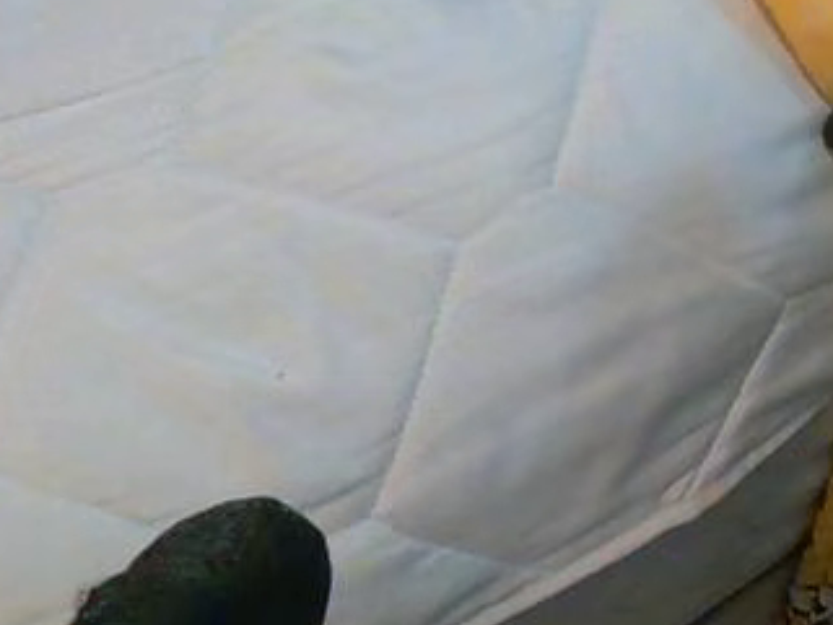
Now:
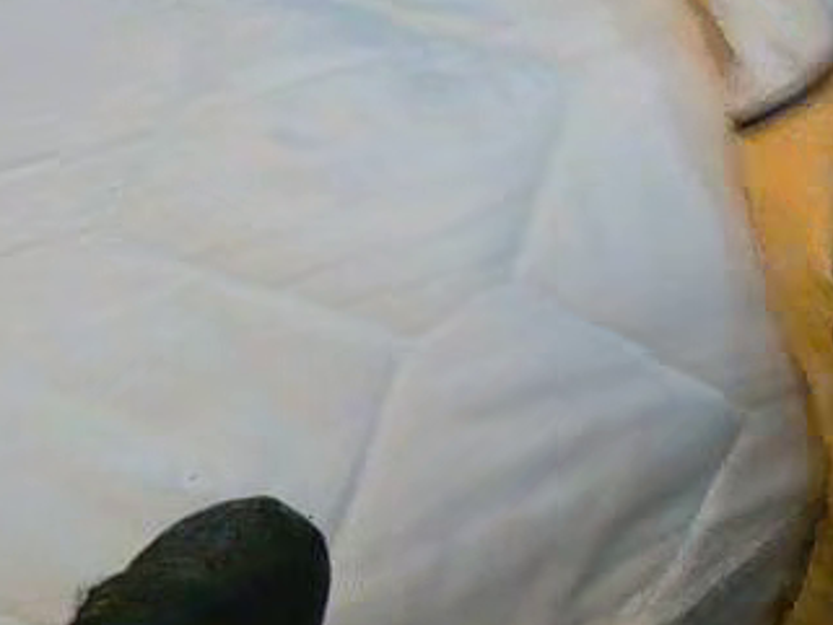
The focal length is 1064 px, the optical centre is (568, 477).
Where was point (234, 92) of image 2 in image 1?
[280, 14]
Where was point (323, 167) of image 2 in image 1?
[369, 82]
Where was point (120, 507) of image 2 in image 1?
[204, 409]
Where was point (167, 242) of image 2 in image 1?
[228, 161]
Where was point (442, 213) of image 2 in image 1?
[485, 121]
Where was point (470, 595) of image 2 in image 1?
[529, 483]
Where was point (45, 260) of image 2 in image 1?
[116, 184]
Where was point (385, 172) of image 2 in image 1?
[429, 84]
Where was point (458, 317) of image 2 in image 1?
[505, 219]
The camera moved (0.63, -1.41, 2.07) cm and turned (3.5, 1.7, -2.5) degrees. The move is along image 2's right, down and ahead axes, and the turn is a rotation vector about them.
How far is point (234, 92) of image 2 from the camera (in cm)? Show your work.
Match in image 1: (280, 14)
Lens distortion: small
With the camera's turn undone = (280, 14) rotated by (-3.5, -1.7, 2.5) degrees = (272, 74)
Parallax in x = 272 − 234 = 38 px
Pixels from centre = 272 − 568 = -296 px
Depth = (focal length × move right − pixels from centre × move ahead) / parallax = (1064 × 0.63 − (-296) × 2.07) / 38 = (670.32 − (-612.72)) / 38 = 1283.04 / 38 = 33.8 cm
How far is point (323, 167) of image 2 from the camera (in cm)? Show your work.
Match in image 1: (369, 82)
Lens distortion: small
With the camera's turn undone = (369, 82) rotated by (-3.5, -1.7, 2.5) degrees = (356, 144)
Parallax in x = 356 − 323 = 33 px
Pixels from centre = 356 − 568 = -212 px
Depth = (focal length × move right − pixels from centre × move ahead) / parallax = (1064 × 0.63 − (-212) × 2.07) / 33 = (670.32 − (-438.84)) / 33 = 1109.16 / 33 = 33.6 cm
